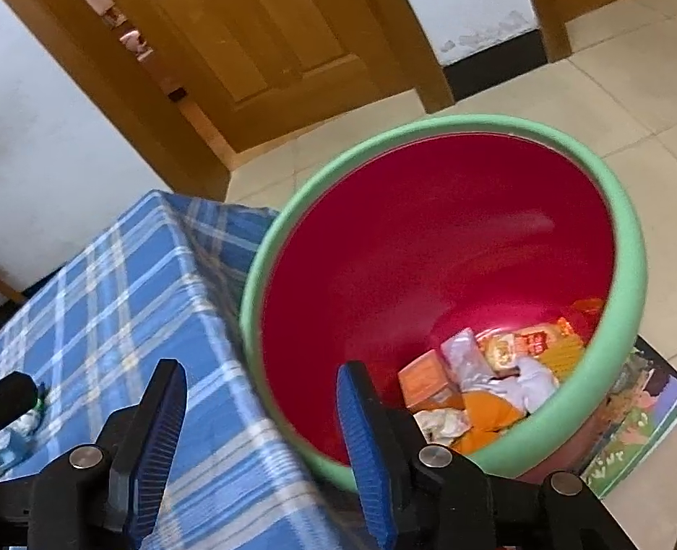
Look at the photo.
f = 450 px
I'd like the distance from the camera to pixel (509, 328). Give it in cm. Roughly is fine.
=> Its depth is about 43 centimetres.
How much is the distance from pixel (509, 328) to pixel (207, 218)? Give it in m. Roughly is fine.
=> 0.36 metres
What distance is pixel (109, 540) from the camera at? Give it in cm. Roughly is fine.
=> Maybe 6 centimetres.
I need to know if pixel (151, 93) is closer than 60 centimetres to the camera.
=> no
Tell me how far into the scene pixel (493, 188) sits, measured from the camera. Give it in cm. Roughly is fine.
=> The camera is 31 centimetres from pixel (493, 188).
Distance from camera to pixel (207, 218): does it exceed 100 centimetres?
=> no
